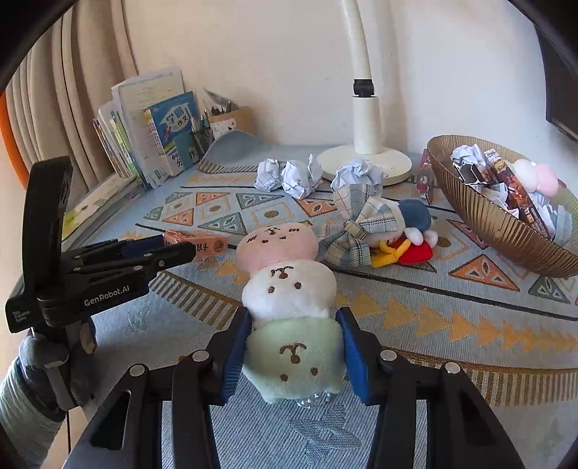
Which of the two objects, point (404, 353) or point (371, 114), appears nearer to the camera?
point (404, 353)

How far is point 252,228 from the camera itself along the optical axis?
0.253m

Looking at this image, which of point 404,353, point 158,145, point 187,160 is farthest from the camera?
point 187,160

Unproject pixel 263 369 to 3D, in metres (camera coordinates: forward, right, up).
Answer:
(0.093, -0.013, -0.052)

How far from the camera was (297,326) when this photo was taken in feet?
0.328

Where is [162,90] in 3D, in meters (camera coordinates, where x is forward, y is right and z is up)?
(0.383, -0.333, 0.429)

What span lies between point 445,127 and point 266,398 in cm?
45.6

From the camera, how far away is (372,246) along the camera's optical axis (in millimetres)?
182

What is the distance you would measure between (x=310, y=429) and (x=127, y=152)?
2.056 ft

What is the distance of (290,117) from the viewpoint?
16.20 inches

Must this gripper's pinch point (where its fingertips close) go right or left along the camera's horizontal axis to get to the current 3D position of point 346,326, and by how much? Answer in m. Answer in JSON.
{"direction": "right", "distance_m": 0.025}

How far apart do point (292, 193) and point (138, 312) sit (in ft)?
0.754

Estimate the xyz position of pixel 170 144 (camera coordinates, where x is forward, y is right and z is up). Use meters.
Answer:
(0.449, -0.304, 0.282)

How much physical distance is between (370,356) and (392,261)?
0.382 feet

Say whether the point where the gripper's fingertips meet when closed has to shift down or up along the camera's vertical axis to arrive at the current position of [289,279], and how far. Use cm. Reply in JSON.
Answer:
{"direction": "up", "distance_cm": 2.5}

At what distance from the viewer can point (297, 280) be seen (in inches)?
4.41

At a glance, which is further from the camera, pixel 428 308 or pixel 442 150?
pixel 442 150

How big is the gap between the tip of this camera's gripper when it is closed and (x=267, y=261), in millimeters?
37

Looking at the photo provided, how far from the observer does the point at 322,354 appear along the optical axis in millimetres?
93

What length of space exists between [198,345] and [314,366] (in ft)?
0.355

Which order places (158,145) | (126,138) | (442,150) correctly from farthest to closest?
1. (158,145)
2. (126,138)
3. (442,150)

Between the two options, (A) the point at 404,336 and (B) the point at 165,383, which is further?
(A) the point at 404,336

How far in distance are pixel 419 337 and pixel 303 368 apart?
0.092 m

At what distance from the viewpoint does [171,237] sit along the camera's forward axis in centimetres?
19.9

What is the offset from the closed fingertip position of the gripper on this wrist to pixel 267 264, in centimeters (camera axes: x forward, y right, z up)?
(0.3, -1.6, 3.2)

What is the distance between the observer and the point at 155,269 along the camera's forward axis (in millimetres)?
143

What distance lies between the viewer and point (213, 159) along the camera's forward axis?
1.430 ft
